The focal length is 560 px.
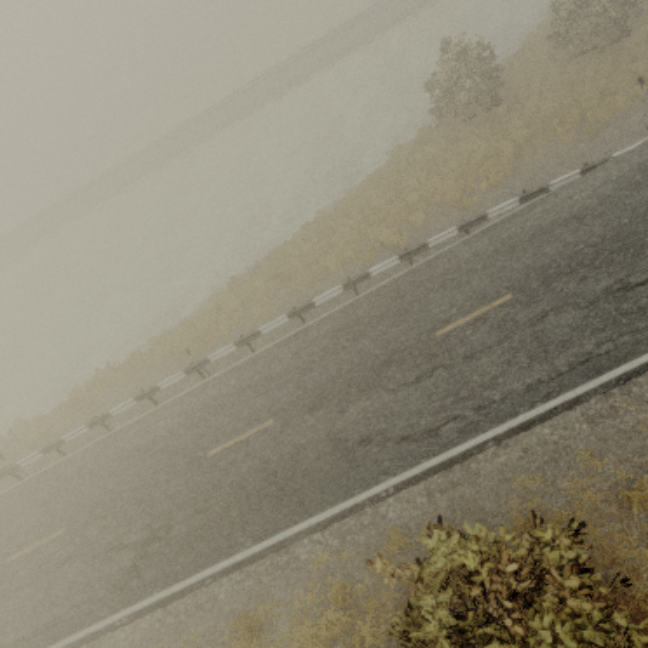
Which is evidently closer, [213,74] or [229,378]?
[229,378]

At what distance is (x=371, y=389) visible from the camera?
582 inches

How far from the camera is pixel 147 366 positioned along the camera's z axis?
2212 cm

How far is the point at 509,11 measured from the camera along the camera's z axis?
103 ft

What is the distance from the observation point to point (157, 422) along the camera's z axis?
61.1 feet

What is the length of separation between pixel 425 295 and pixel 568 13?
1473 cm

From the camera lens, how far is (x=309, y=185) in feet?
92.5

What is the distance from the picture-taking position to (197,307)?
958 inches

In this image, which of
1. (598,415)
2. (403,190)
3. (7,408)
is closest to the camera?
(598,415)

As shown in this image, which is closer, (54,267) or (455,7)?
(455,7)

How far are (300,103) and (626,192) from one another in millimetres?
27669

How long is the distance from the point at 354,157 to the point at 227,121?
18.6 m

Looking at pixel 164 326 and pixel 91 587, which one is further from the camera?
pixel 164 326

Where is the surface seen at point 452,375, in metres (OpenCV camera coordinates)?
(3.20, 1.30, 13.79)

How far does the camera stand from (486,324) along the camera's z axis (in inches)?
568

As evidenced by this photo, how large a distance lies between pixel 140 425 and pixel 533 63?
21610mm

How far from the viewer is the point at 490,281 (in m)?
15.6

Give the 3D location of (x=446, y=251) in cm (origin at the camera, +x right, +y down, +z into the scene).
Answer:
(390, -226, 1769)

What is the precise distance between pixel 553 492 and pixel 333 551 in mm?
4850

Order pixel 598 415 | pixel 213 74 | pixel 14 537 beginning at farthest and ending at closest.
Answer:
pixel 213 74, pixel 14 537, pixel 598 415
